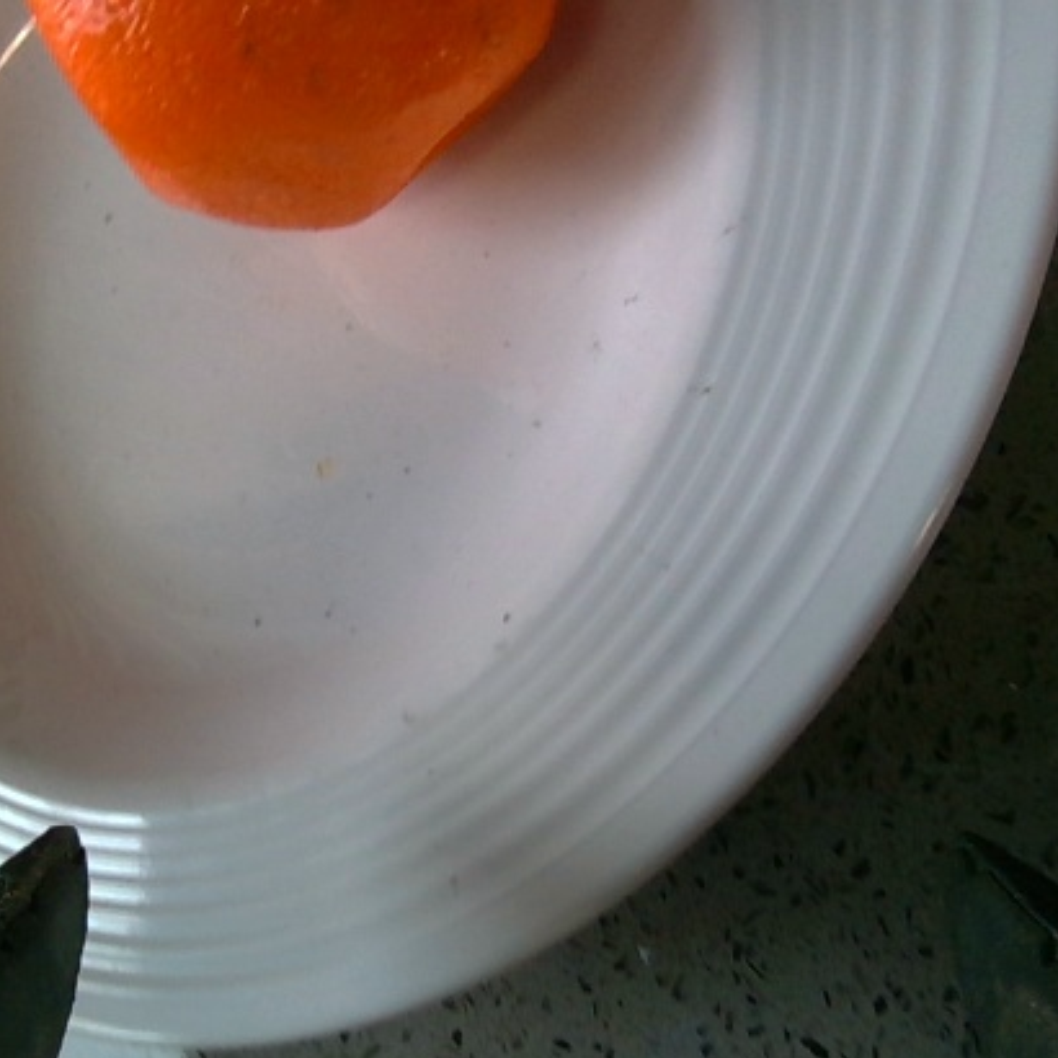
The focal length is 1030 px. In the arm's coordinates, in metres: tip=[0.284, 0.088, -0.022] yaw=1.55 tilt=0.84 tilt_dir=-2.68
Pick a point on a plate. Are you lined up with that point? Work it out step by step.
Plate: pixel (390, 568)
Where the gripper would land if lowered vertically: (520, 861)
Offset right in the image ≈ -0.030 m
Offset up in the image ≈ 0.039 m
Image right, in the arm's axes = (cos(yaw), sin(yaw)) = (cos(1.55), sin(1.55)) = (0.021, 1.000)
Image up, in the arm's axes = (-sin(yaw), cos(yaw)) = (-1.000, 0.021)
Move = offset right * image right + offset up * image up = -0.030 * (0.021, 1.000) + 0.039 * (-1.000, 0.021) = (-0.040, -0.029) m
Goal = tip + move = (0.284, 0.088) + (-0.040, -0.029) = (0.244, 0.059) m
Length of the move = sqrt((-0.040)^2 + (-0.029)^2) = 0.049 m
Lined up (within 0.02 m)? 0.049 >= 0.02, so no
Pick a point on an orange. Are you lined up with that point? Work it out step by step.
Orange: pixel (282, 114)
Where the gripper would land if lowered vertically: (520, 861)
Offset right in the image ≈ -0.017 m
Offset up in the image ≈ 0.075 m
Image right, in the arm's axes = (cos(yaw), sin(yaw)) = (cos(1.55), sin(1.55)) = (0.021, 1.000)
Image up, in the arm's axes = (-sin(yaw), cos(yaw)) = (-1.000, 0.021)
Move = offset right * image right + offset up * image up = -0.017 * (0.021, 1.000) + 0.075 * (-1.000, 0.021) = (-0.075, -0.015) m
Goal = tip + move = (0.284, 0.088) + (-0.075, -0.015) = (0.209, 0.073) m
Length of the move = sqrt((-0.075)^2 + (-0.015)^2) = 0.076 m
Lined up (within 0.02 m)? 0.076 >= 0.02, so no
